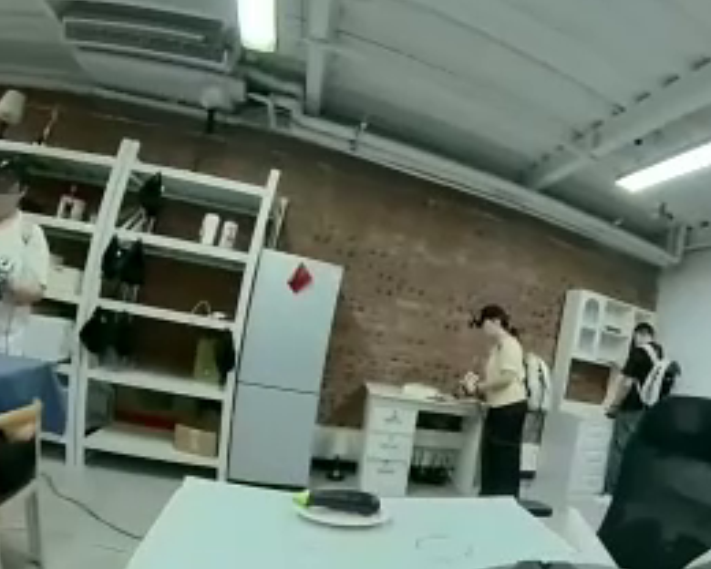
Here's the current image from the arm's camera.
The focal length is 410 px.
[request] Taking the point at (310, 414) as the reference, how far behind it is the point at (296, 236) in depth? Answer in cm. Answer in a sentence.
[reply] The offset in depth of the point at (296, 236) relative to the point at (310, 414) is 74 centimetres.
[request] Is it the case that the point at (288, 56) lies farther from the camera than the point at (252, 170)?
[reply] no
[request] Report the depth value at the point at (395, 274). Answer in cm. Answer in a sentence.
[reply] The camera is separated from the point at (395, 274) by 351 centimetres.
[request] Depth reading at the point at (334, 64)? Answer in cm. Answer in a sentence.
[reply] From the viewpoint of this photo, the point at (334, 64) is 300 centimetres away.
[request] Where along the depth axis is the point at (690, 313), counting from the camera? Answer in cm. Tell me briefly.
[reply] The point at (690, 313) is at a depth of 319 centimetres.
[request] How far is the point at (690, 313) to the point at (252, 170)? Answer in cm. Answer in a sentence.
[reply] The point at (252, 170) lies at a distance from the point at (690, 313) of about 423 centimetres.
